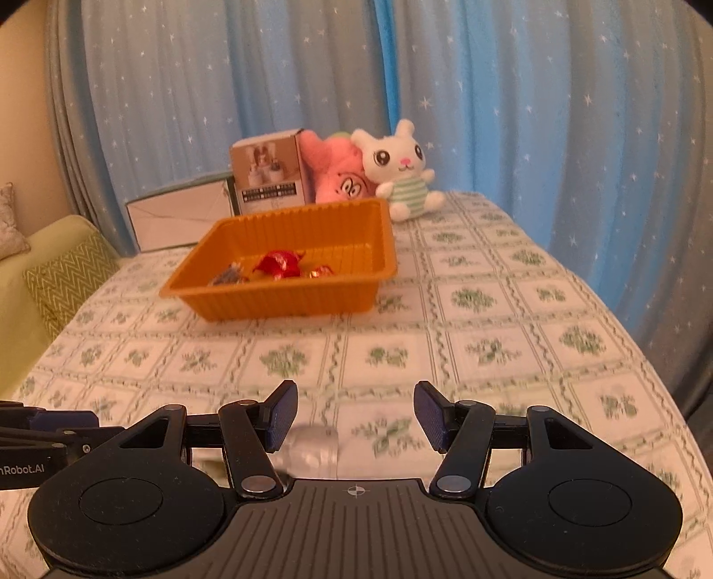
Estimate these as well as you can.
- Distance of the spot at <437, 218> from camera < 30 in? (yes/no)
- Yes
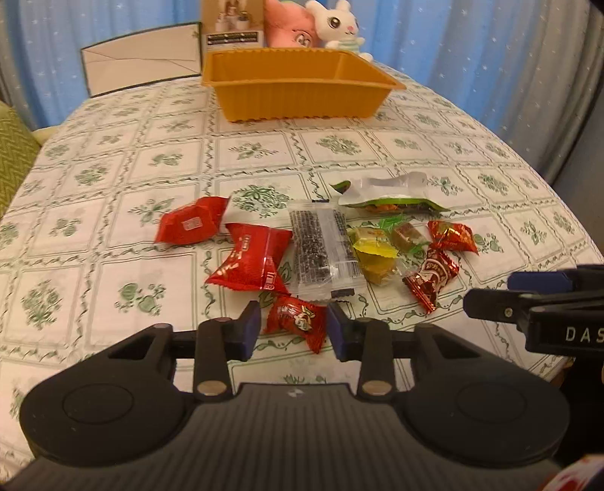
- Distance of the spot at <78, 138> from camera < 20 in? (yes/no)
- Yes
